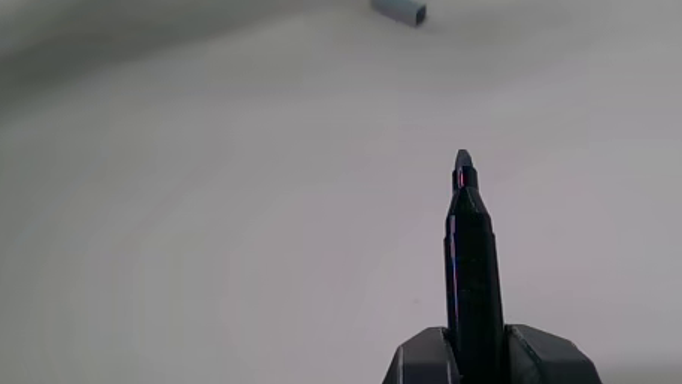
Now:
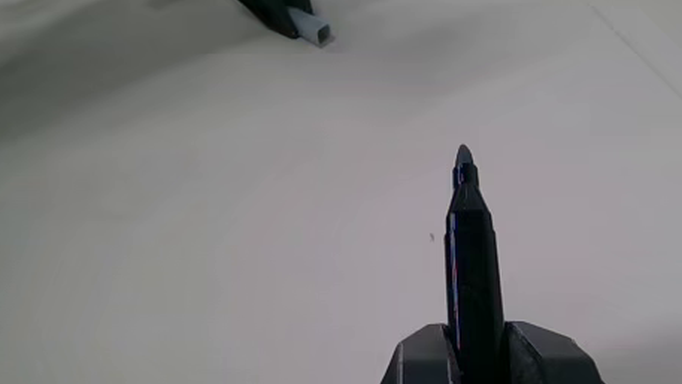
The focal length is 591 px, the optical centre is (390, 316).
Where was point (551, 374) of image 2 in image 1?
on the gripper
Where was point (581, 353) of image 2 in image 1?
on the gripper
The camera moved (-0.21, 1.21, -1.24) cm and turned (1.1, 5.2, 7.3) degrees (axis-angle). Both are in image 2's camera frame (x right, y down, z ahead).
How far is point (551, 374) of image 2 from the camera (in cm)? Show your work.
Same point in image 1: it moves with the camera, so can't triangulate
Depth by eye ~ 7.1 cm
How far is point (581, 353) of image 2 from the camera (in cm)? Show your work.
Same point in image 1: it moves with the camera, so can't triangulate
Depth by eye ~ 7.5 cm
